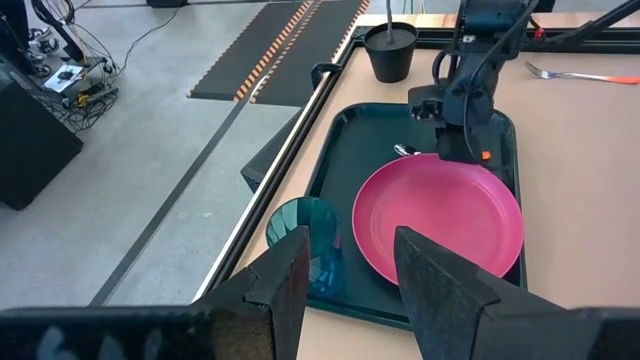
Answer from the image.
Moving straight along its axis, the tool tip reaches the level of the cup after 296 mm.
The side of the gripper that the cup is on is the left.
